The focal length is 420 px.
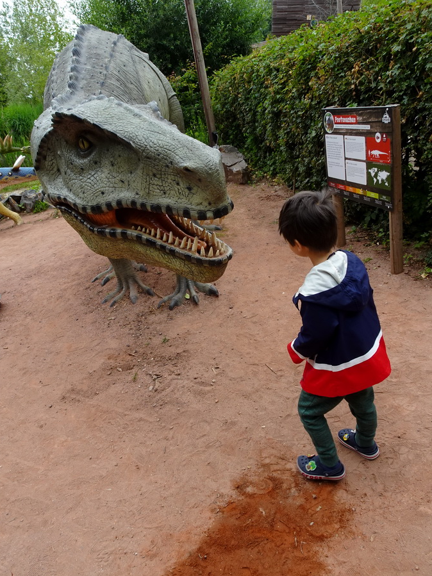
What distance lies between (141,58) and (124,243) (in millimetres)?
3384

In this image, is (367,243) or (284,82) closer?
(367,243)

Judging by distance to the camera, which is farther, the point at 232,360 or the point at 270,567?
the point at 232,360

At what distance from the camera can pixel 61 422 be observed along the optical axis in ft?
9.99

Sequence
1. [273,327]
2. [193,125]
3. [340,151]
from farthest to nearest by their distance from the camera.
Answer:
[193,125] → [340,151] → [273,327]

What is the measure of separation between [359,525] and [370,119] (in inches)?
130

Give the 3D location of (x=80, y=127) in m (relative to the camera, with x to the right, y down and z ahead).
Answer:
(-0.83, -0.98, 2.52)

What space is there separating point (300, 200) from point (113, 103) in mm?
1575

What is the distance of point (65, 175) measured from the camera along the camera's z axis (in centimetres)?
277

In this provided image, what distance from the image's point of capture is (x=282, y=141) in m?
6.37

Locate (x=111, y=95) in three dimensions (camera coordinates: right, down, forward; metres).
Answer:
(-0.86, -1.59, 3.41)

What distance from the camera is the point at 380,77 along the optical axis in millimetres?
4121

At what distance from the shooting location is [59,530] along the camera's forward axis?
222 cm

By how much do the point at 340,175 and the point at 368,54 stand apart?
1.25 meters

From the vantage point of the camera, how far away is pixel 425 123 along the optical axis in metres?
3.71

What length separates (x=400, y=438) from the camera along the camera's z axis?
7.74ft

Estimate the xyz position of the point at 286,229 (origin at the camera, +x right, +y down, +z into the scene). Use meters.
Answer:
(0.30, -0.25, 1.78)

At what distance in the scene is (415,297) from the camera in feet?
12.0

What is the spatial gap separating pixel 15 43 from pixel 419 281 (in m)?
27.1

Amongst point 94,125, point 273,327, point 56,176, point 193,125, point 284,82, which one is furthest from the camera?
point 193,125

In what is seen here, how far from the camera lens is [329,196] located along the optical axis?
70.7 inches

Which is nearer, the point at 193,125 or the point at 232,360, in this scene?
the point at 232,360

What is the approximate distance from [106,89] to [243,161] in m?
5.38
